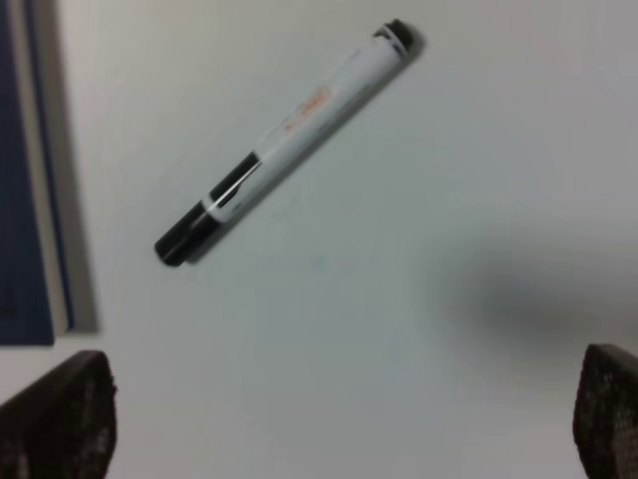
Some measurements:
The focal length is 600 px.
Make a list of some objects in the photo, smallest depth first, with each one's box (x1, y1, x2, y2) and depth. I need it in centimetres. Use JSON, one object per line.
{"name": "white marker pen", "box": [155, 20, 414, 266], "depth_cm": 24.5}
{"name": "dark blue book", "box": [0, 0, 76, 345], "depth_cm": 26.8}

